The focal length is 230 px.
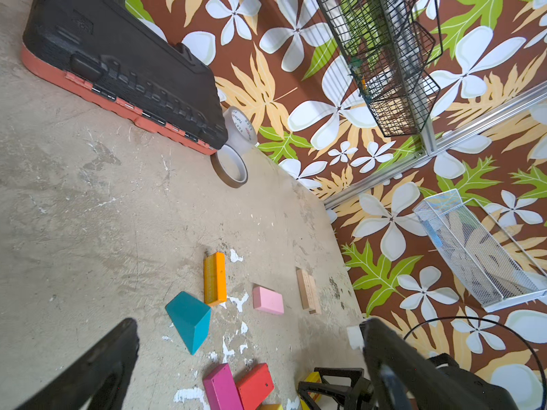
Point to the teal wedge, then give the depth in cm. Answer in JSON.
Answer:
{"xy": [190, 319], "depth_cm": 23.7}

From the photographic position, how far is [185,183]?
0.346 metres

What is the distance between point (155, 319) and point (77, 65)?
0.263 m

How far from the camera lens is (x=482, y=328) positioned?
2.100ft

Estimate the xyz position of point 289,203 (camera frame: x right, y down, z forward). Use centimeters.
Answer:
(4.2, -0.5, 65.5)

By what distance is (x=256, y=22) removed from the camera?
43.6 centimetres

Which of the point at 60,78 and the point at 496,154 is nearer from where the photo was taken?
the point at 60,78

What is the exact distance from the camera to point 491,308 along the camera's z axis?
589 millimetres

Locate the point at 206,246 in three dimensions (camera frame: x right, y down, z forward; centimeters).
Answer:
(-9.9, 5.6, 32.7)

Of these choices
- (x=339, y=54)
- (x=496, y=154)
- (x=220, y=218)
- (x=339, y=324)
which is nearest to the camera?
(x=220, y=218)

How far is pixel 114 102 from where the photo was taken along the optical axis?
0.268 meters

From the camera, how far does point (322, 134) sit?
702mm

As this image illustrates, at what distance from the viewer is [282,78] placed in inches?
21.13

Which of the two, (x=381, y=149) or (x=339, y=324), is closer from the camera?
(x=339, y=324)

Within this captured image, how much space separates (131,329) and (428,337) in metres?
0.836

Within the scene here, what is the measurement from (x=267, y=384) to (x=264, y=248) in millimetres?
206

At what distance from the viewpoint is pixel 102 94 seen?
0.252 metres

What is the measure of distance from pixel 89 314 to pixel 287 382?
0.955 feet
